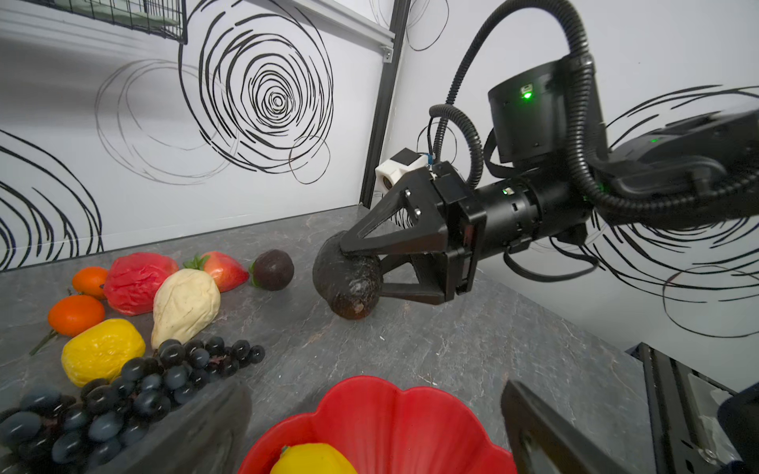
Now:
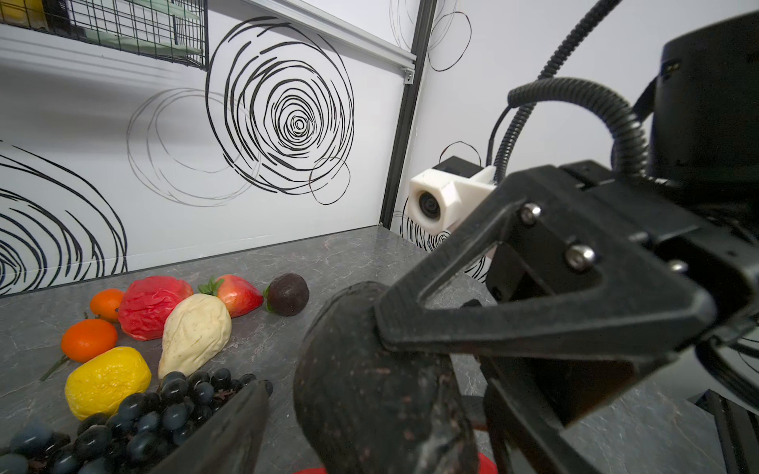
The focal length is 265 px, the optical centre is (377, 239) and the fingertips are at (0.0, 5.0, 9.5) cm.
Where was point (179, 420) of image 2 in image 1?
[180, 379]
